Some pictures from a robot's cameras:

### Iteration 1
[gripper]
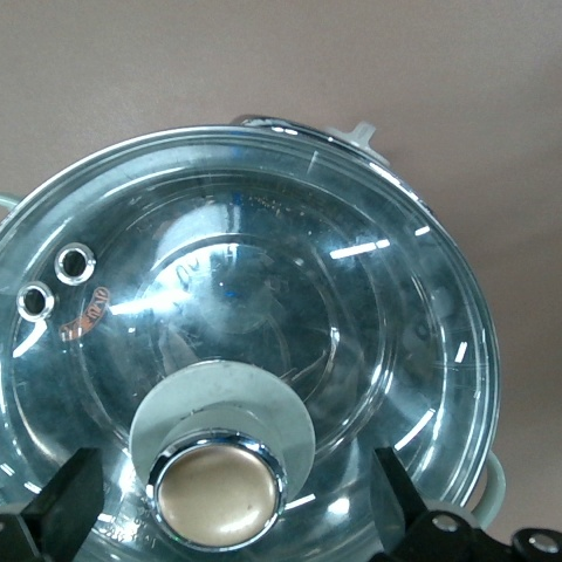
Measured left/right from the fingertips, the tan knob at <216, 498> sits 0.2 inches to the left.

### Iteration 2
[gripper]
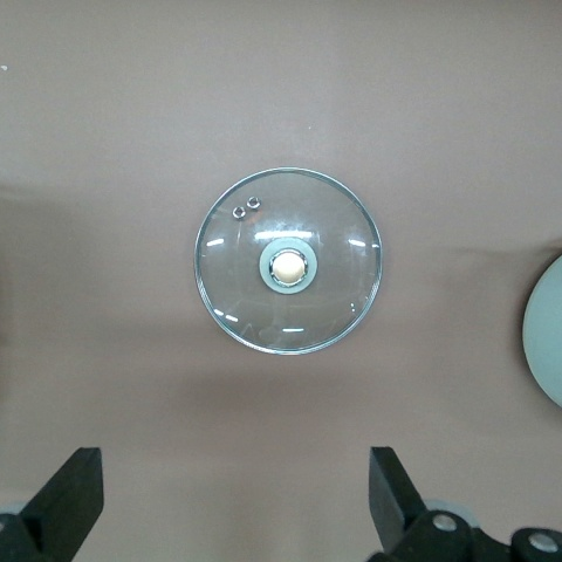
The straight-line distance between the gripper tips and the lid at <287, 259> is 16.5 inches.
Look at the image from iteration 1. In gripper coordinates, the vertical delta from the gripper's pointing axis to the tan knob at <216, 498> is 0.1 inches down.
